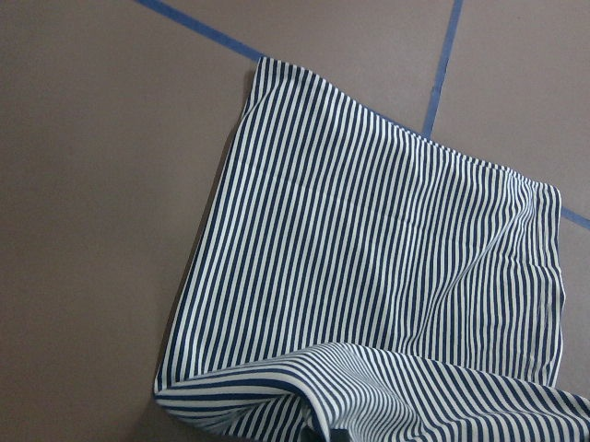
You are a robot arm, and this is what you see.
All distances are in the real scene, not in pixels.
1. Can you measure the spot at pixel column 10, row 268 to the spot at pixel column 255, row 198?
16.9 cm
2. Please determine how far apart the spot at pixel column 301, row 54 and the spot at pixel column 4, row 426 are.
34.4 cm
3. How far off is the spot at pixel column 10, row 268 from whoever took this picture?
27.6 cm
